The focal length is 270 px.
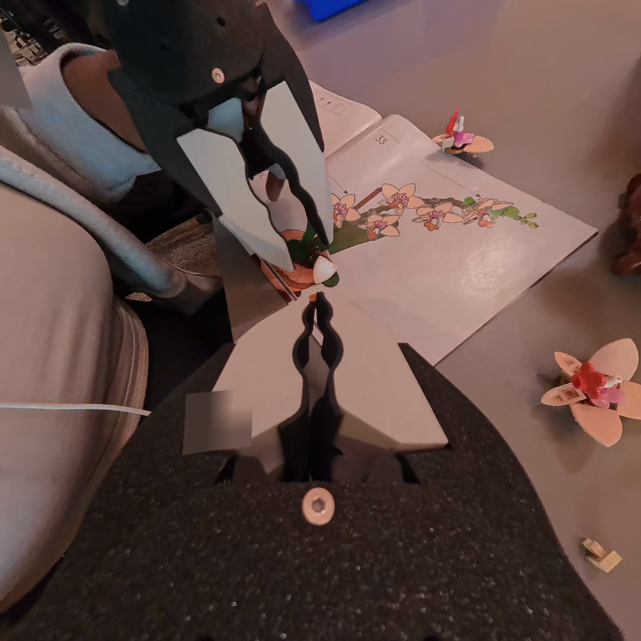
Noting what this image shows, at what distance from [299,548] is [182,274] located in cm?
31.6

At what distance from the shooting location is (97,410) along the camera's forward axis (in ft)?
0.60

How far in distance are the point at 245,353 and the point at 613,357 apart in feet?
0.53

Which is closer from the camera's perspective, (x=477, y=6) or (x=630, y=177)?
(x=630, y=177)

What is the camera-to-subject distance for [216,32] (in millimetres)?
131

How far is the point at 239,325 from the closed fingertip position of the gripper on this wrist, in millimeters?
82

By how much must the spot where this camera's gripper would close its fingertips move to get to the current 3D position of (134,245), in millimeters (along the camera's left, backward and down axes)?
(172, -107, -59)

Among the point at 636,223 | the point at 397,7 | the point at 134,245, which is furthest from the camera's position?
the point at 397,7

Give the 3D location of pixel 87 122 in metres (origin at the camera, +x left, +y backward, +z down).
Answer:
(0.177, -0.205, -0.151)

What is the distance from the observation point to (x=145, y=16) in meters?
0.12

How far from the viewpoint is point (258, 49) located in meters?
0.14

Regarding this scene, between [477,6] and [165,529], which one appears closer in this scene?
[165,529]

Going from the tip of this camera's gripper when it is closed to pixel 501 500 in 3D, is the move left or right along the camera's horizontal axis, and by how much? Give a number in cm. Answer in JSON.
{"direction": "right", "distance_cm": 3.8}

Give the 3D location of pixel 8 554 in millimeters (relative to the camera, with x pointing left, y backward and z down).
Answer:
(149, -128, 112)

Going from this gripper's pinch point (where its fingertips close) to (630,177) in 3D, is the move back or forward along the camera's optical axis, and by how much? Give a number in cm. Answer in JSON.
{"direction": "forward", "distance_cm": 2.9}

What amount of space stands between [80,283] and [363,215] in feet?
0.69

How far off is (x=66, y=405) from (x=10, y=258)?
0.305ft

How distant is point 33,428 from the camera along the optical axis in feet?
0.47

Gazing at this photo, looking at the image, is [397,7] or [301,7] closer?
[397,7]

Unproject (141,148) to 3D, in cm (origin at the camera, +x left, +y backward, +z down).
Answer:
(14.3, -21.5, -13.8)

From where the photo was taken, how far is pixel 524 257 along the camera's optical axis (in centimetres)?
16.8

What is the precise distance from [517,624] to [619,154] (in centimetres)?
27.2

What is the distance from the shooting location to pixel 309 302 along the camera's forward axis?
0.387ft

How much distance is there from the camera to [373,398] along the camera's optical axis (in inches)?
2.93

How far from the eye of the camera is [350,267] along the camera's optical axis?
7.71 inches

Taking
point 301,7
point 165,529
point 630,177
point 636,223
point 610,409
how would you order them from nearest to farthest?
1. point 165,529
2. point 610,409
3. point 636,223
4. point 630,177
5. point 301,7

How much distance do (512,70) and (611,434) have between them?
0.30 meters
